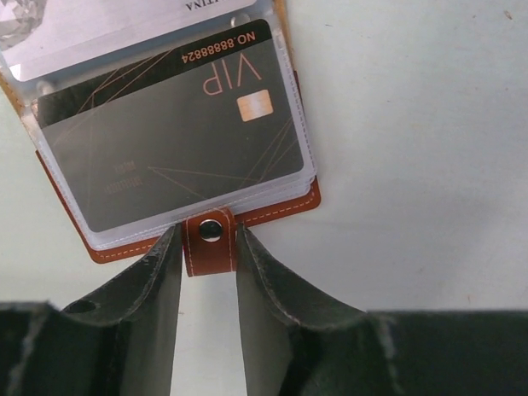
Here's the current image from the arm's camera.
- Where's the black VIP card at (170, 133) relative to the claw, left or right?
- Left.
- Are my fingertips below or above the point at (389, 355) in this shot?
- Above.
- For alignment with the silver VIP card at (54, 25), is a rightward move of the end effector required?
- No.
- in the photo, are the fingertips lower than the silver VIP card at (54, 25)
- Yes.
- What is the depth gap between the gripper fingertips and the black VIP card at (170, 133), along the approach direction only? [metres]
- 0.017 metres.
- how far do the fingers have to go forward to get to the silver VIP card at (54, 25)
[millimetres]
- 34 millimetres.
